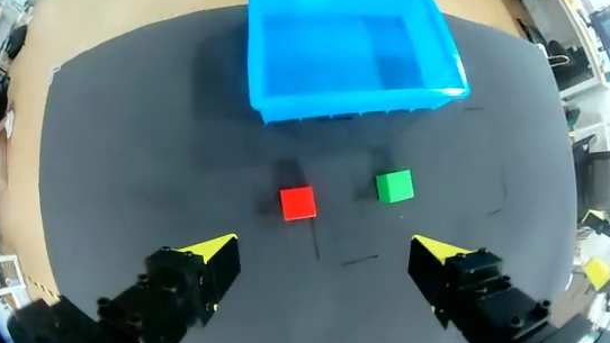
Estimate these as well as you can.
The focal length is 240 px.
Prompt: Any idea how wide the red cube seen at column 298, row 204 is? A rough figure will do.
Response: 3 cm.

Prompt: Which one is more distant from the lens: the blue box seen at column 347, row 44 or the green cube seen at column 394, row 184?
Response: The blue box.

